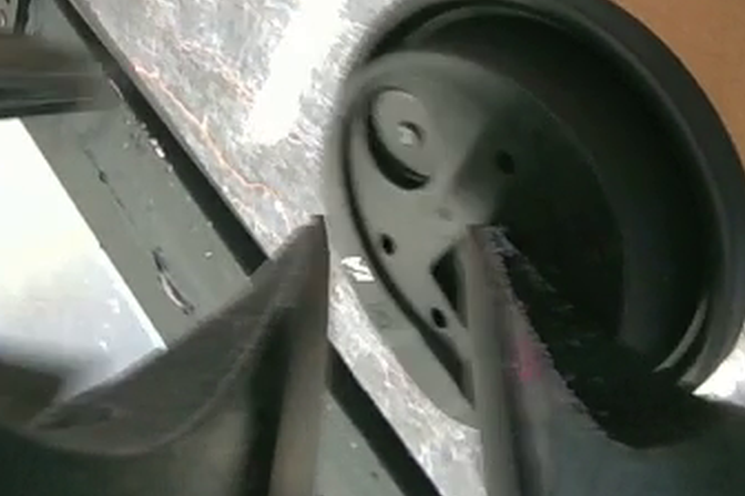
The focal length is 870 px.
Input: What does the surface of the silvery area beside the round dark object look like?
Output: It is mottled and worn, with thin orange-brown streaks.
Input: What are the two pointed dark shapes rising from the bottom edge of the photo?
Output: The gripper's fingers
Input: can u tell if the spot seen at 728,76 is left or right of gripper
Output: right
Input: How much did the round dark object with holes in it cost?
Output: Can't tell from the photo
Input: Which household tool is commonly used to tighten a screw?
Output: A screwdriver
